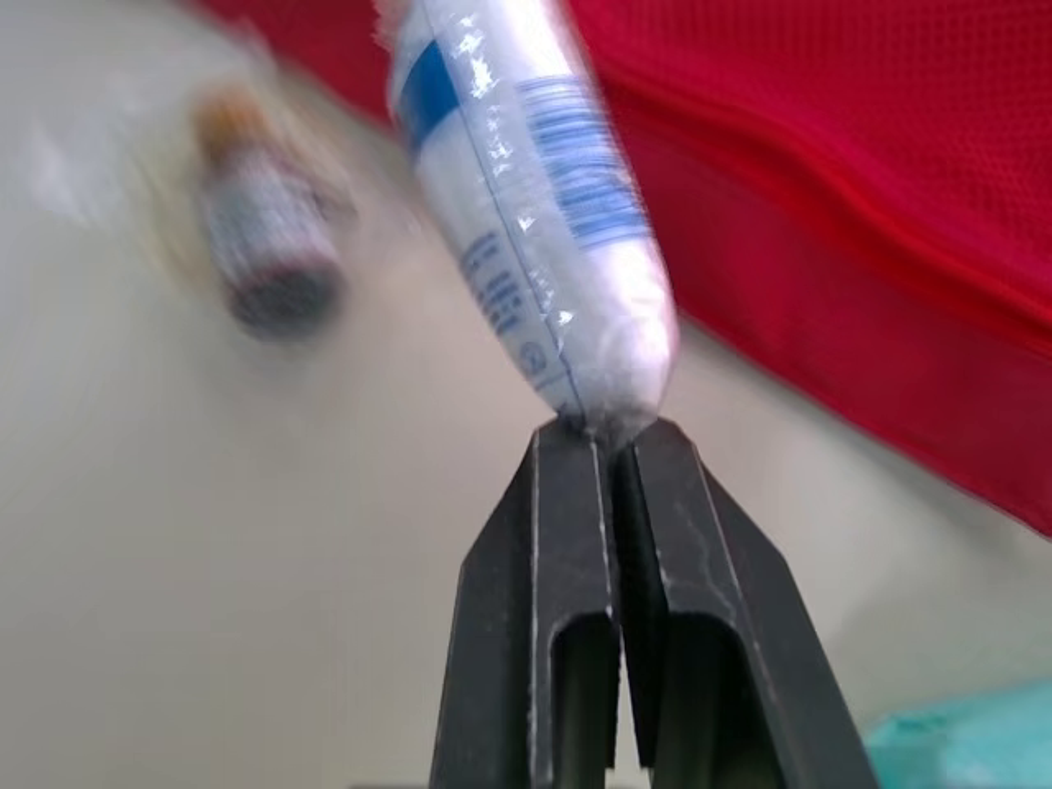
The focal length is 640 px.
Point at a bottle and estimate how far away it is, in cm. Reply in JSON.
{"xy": [272, 245], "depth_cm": 16.0}
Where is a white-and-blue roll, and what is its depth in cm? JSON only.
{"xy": [528, 181], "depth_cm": 8.7}
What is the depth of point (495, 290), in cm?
8.8
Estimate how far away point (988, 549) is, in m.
0.139
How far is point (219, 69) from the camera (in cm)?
20.4
